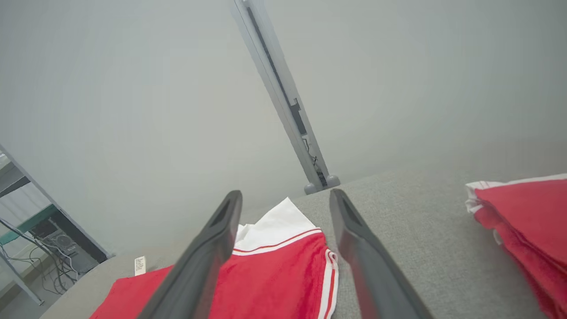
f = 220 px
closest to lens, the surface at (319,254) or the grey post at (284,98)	The surface at (319,254).
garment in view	Yes.
